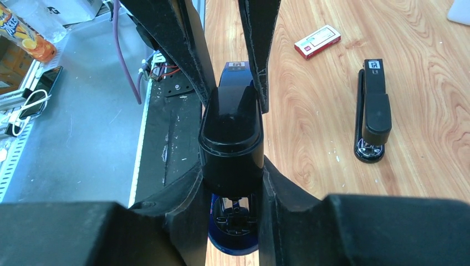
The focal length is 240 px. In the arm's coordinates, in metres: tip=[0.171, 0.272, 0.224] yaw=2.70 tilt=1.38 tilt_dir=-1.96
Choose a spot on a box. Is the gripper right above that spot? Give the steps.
Box: at (325, 37)
Going straight down, the gripper lands at: (271, 214)
Gap right in the picture ≈ 0.122 m
Gap up in the picture ≈ 0.289 m
Picture right, in the arm's axes = (cos(yaw), sin(yaw)) = (cos(2.70), sin(2.70)) = (-0.904, 0.427)
Picture up, in the arm's axes = (-sin(yaw), cos(yaw)) = (-0.427, -0.904)
Move = gap right * picture right + gap up * picture up = 0.122 * (-0.904, 0.427) + 0.289 * (-0.427, -0.904) = (-0.234, -0.209) m
Goal = tip + move = (0.171, 0.272) + (-0.234, -0.209) = (-0.063, 0.063) m
Distance to move = sqrt((-0.234)^2 + (-0.209)^2) = 0.314 m
Lined up (within 0.02 m)? 0.314 >= 0.02, so no
